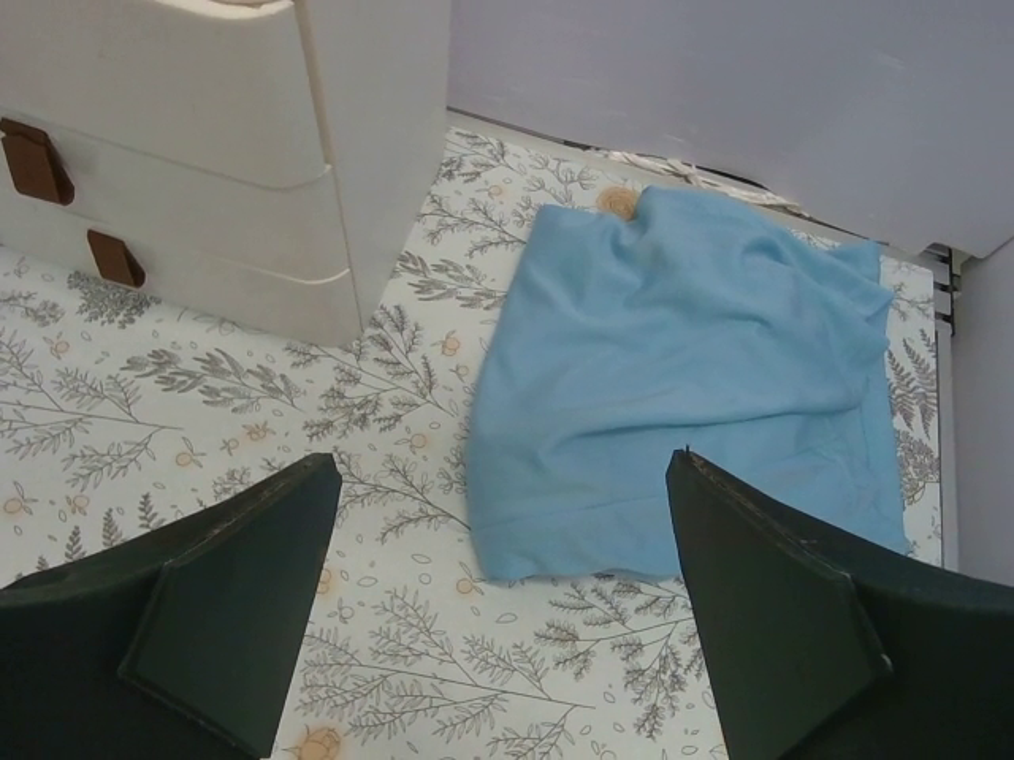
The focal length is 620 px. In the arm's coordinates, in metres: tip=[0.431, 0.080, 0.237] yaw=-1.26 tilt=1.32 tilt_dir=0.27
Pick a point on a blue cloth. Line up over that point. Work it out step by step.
Blue cloth: pixel (674, 328)
Where the gripper would land: (457, 589)
Gap right in the picture ≈ 0.128 m
Gap up in the picture ≈ 0.154 m
Picture right, in the arm's axes = (cos(yaw), sin(yaw)) = (cos(-1.26), sin(-1.26)) = (0.306, -0.952)
Picture up, in the arm's axes = (-sin(yaw), cos(yaw)) = (0.952, 0.306)
Move = gap right × picture right + gap up × picture up = 0.128 × (0.306, -0.952) + 0.154 × (0.952, 0.306) = (0.186, -0.075) m
Goal = tip + move = (0.431, 0.080) + (0.186, -0.075) = (0.617, 0.005) m
Length of the move = √(0.186² + (-0.075)²) = 0.201 m
Lined up before moving (within 0.02 m)? 0.201 ≥ 0.02, so no
